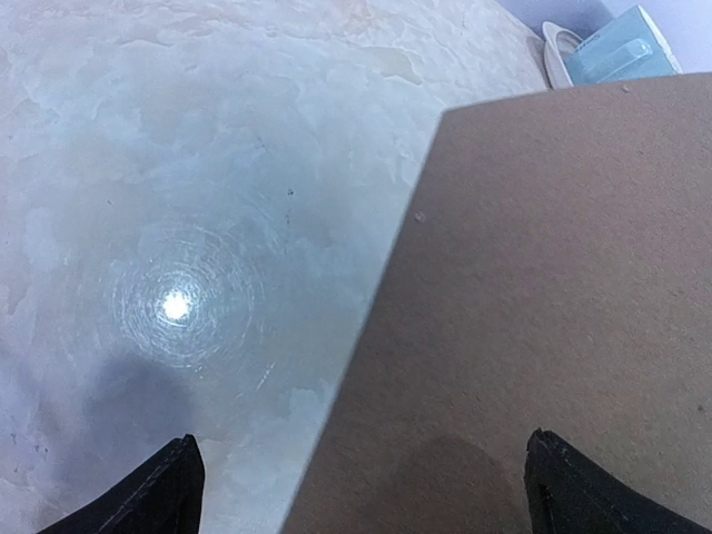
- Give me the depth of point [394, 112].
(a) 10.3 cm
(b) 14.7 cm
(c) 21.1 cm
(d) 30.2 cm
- (c)
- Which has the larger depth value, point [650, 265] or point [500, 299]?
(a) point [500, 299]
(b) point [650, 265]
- (a)
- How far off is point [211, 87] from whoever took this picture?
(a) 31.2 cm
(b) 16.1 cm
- (b)
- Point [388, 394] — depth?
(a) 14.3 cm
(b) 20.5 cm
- (a)
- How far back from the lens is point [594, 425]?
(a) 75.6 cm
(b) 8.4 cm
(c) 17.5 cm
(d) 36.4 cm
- (b)
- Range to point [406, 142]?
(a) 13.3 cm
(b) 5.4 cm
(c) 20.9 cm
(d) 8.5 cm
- (c)
